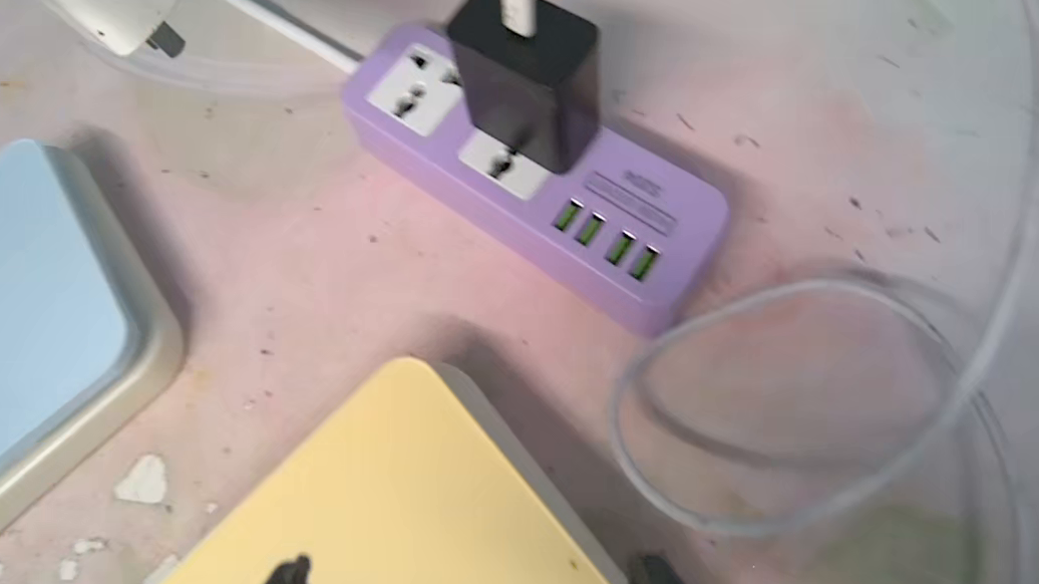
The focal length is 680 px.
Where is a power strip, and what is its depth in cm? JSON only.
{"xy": [619, 225], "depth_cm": 23.9}
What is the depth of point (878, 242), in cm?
25.2
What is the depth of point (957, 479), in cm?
21.5
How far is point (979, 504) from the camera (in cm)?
21.1
